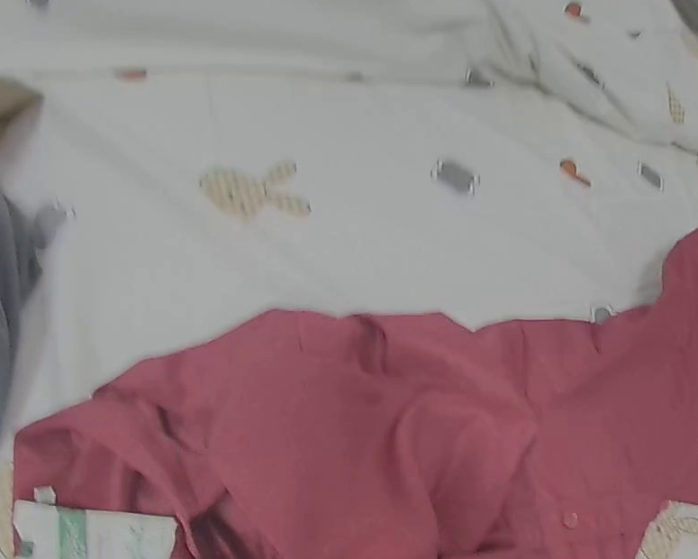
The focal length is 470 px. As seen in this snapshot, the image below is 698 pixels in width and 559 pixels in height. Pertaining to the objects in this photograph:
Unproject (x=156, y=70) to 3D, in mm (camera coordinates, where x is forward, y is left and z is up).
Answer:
(445, 184, 194)

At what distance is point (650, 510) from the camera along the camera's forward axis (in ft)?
0.835

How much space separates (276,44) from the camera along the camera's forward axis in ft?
1.509

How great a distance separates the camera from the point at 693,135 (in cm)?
53.3

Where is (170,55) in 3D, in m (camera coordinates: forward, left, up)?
(0.448, 0.173, 0.209)

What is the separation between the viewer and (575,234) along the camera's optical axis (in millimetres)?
425

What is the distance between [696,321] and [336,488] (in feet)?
1.212

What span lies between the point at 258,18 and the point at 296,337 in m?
0.330

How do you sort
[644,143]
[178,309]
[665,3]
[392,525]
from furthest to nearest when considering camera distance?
[665,3] > [644,143] > [178,309] > [392,525]

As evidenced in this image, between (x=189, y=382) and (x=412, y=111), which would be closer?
(x=189, y=382)

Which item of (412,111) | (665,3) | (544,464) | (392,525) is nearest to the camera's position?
(392,525)

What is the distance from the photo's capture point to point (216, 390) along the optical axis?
268mm

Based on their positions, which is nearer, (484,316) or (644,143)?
(484,316)

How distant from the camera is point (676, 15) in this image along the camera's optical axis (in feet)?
2.108

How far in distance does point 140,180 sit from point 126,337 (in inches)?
5.02

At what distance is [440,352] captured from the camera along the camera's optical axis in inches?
11.19

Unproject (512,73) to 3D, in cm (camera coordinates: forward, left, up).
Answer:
(51.8, -16.9, 24.5)

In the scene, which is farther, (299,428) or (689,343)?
(689,343)

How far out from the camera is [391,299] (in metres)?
0.352

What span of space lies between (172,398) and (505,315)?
0.246m

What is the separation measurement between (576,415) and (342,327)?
17.1 centimetres

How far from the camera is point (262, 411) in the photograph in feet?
0.804

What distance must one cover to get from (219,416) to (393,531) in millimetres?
112
